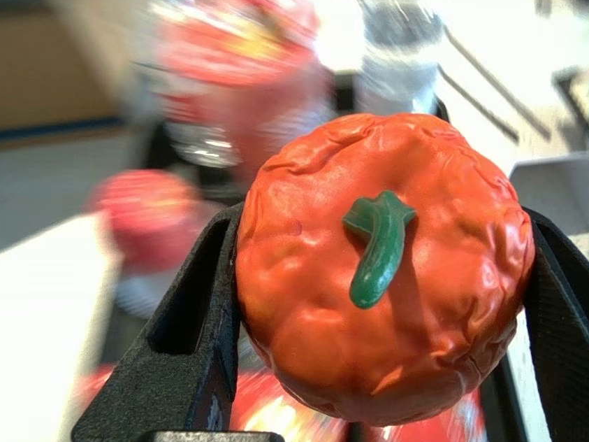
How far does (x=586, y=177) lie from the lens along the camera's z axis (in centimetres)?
33.2

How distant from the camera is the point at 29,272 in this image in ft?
1.39

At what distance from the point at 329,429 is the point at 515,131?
0.32 m

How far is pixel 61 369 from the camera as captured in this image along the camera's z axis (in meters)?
0.37

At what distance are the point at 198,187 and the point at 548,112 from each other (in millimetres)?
340

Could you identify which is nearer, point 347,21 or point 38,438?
point 38,438

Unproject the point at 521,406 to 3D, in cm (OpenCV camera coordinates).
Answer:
(15.1, 12.4, 28.7)

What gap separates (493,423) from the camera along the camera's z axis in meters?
0.29

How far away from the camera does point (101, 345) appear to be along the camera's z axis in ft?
1.24

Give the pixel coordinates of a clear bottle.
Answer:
(399,57)

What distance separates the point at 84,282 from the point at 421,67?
13.08 inches

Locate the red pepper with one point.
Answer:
(383, 266)

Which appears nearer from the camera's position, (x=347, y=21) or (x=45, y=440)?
(x=45, y=440)

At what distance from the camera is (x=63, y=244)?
1.420 ft

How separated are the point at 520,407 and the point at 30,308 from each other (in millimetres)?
391

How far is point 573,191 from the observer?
13.63 inches

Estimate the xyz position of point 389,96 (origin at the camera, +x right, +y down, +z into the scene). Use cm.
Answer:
(8.0, -10.4, 37.9)

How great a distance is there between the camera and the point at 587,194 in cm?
34.0
